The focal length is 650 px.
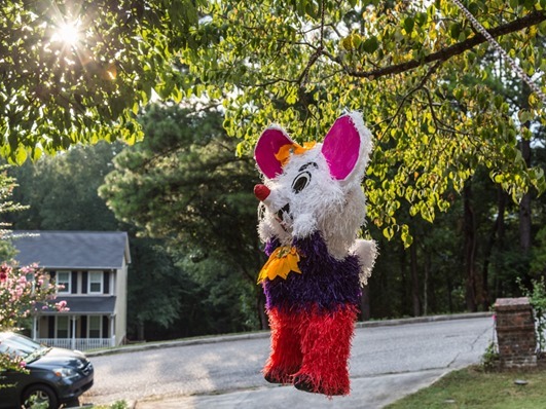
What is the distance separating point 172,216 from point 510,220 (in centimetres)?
1372

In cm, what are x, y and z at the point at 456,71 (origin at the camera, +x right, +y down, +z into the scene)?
(143, -104, 511)

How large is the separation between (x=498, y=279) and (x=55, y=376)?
49.7 ft

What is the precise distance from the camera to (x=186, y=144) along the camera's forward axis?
15846 mm

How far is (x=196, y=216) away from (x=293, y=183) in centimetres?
1587

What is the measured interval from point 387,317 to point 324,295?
74.9 ft

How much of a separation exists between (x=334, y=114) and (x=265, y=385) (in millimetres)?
5090

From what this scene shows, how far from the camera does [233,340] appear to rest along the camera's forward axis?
14234mm

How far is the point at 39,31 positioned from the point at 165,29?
0.73m

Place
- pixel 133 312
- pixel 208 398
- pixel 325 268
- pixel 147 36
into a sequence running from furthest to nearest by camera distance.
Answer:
pixel 133 312
pixel 208 398
pixel 147 36
pixel 325 268

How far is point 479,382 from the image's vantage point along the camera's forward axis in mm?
7356

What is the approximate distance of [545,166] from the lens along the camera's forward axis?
2103cm

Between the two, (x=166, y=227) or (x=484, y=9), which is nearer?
(x=484, y=9)

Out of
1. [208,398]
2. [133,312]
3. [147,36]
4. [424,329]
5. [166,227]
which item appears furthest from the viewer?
[133,312]

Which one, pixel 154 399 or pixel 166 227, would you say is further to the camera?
pixel 166 227

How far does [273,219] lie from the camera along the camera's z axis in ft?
8.98

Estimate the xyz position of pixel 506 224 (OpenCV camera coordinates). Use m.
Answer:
(8.60, 0.74, 24.07)

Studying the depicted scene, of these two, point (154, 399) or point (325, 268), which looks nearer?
point (325, 268)

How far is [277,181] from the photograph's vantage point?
9.17ft

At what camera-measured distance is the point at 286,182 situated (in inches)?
107

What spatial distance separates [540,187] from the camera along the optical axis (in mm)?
4064

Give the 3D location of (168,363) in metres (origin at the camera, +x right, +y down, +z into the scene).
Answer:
(-1.91, 2.90, 11.85)

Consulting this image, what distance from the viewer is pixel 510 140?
13.3 feet
